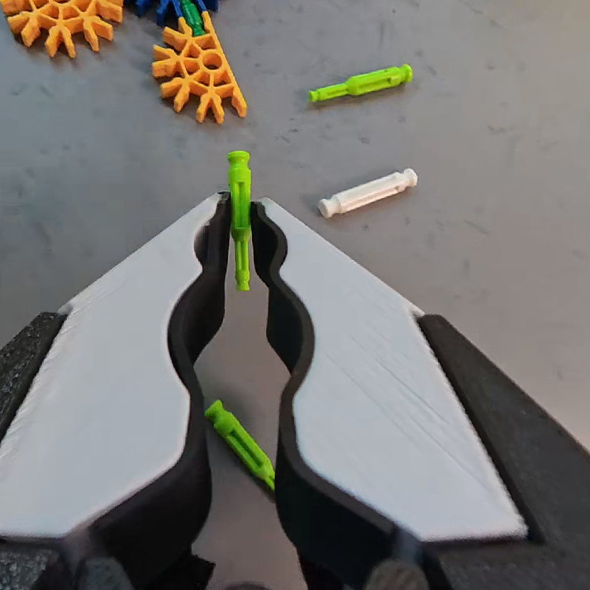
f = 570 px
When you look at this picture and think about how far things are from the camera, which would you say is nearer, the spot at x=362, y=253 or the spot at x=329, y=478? spot at x=329, y=478
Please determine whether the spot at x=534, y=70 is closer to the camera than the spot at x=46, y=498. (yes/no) No.
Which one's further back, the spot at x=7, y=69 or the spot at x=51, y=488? spot at x=7, y=69
